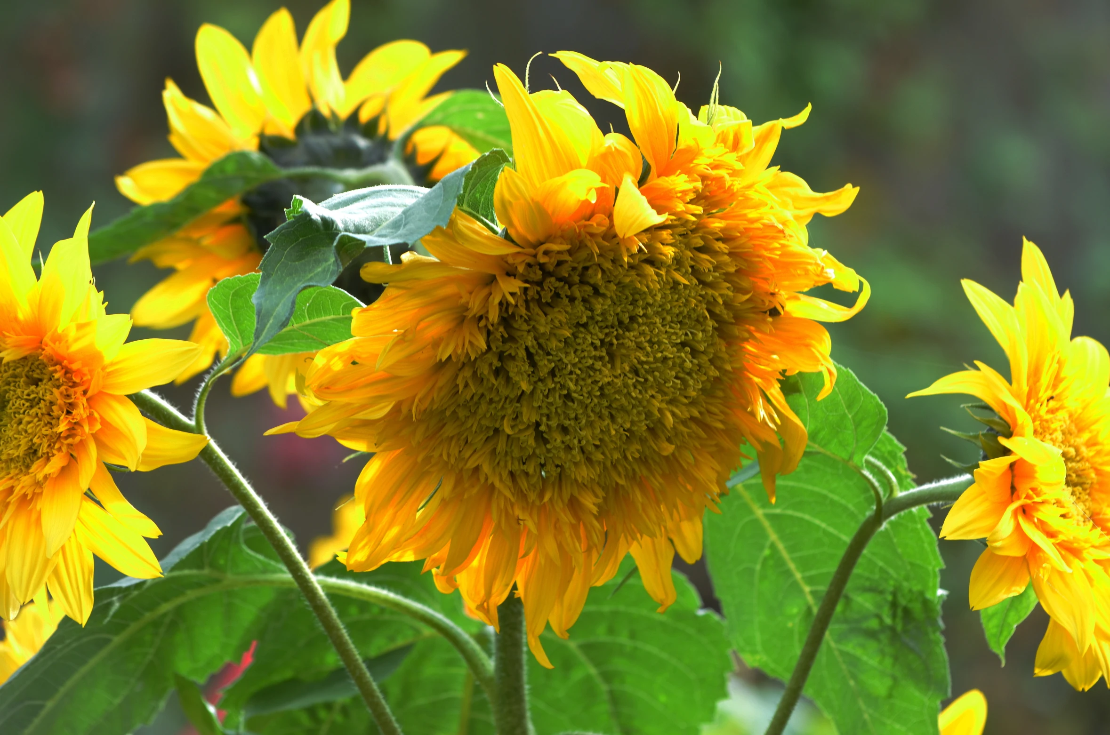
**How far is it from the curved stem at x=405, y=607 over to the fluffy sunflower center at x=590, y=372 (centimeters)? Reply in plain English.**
I get 12cm.

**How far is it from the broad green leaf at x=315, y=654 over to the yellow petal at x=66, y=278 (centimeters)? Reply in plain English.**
I get 20cm.

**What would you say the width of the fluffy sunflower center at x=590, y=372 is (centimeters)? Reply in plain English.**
Around 9cm, I'd say.

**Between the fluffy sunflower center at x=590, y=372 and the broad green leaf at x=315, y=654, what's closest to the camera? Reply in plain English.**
It's the fluffy sunflower center.

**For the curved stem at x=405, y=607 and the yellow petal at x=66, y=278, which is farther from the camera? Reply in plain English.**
That's the curved stem.

